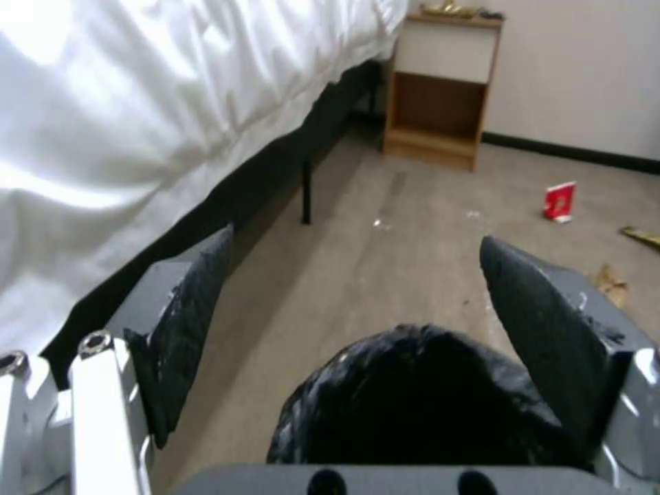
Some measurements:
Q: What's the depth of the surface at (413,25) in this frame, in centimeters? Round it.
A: Around 131 cm
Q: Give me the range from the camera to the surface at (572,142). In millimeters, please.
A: Around 1598 mm
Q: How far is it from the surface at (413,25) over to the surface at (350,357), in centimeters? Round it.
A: Around 128 cm
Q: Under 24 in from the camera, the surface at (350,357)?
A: Yes
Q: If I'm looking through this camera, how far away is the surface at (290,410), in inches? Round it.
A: Around 10 in
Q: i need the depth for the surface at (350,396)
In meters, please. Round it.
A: Around 0.29 m
